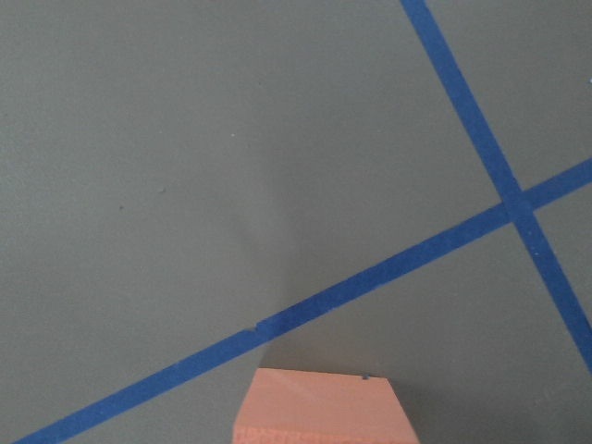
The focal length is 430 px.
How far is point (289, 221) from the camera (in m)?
0.200
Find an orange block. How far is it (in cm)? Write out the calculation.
Location: (290, 406)
Edge pixels: (242, 406), (400, 406)
Size in pixels = 400 − 242 = 158 px
Actual size ≈ 6.0 cm
Distance from the camera = focal length × actual size / size in pixels = 430 × 6.0 / 158 = 16.3 cm
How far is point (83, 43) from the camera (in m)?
0.204
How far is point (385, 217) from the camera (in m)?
0.198
